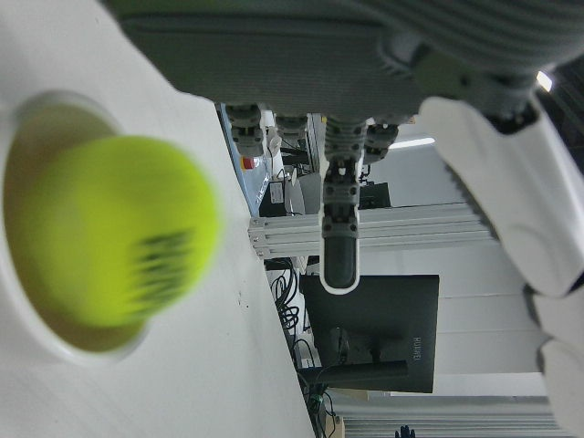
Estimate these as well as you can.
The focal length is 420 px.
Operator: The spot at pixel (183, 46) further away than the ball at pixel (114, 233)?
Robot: No.
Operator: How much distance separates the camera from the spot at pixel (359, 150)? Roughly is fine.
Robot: About 0.20 m.
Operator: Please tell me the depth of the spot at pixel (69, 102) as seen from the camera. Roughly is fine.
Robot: About 0.15 m.
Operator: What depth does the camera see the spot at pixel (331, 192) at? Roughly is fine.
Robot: About 0.22 m.
